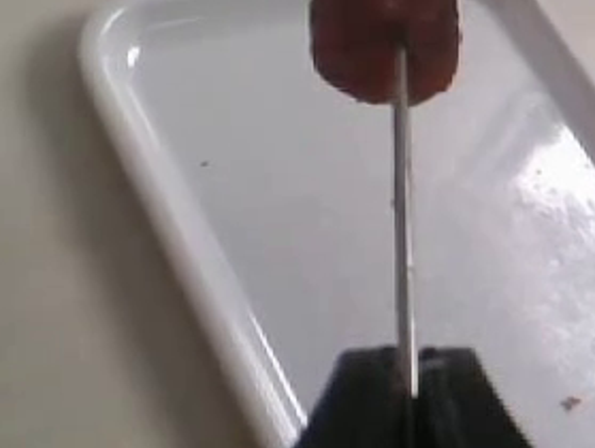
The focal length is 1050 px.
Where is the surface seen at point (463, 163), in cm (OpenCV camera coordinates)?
(5.7, -2.1, 35.5)

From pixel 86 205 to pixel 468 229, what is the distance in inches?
4.81

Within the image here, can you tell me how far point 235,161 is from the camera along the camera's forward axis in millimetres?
320

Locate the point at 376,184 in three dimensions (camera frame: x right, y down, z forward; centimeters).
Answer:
(2.5, -1.3, 33.6)

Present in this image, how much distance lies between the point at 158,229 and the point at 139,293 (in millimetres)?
18

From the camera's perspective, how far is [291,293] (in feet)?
0.999

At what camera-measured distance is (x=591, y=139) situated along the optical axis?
383 mm

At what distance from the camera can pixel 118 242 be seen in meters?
0.294

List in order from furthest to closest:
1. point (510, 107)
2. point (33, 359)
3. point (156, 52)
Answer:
1. point (510, 107)
2. point (156, 52)
3. point (33, 359)

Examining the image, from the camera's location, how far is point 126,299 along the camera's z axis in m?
0.286

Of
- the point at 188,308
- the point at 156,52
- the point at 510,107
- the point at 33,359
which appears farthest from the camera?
the point at 510,107

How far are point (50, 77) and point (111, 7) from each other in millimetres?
30

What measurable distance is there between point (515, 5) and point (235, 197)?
0.515 feet

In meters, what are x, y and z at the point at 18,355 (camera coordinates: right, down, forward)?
(-0.068, 0.032, 0.269)

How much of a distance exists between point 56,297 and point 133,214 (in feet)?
0.110

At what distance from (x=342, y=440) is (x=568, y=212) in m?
0.283

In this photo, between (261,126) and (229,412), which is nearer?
(229,412)

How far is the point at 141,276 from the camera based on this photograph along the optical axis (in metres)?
0.292

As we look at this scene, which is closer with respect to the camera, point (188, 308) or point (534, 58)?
point (188, 308)

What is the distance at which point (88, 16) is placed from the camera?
12.94 inches

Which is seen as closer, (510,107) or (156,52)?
(156,52)

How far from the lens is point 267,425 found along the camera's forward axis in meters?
0.275

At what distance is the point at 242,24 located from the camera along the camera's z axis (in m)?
0.348
